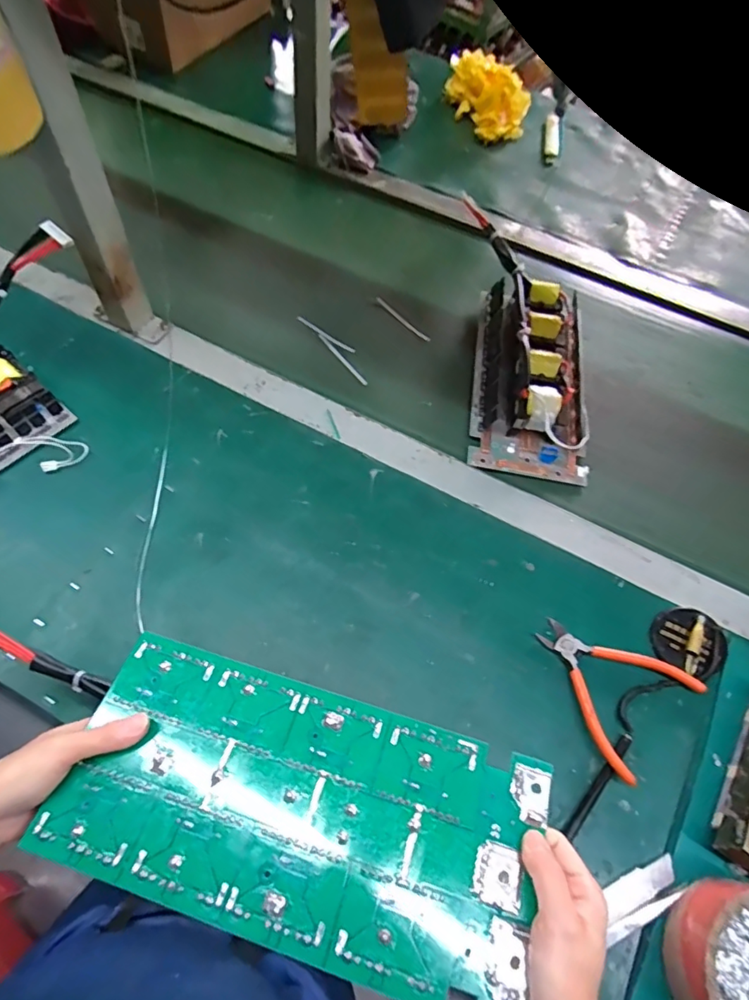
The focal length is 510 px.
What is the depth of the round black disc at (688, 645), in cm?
49.9
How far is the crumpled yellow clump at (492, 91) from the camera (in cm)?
87.5
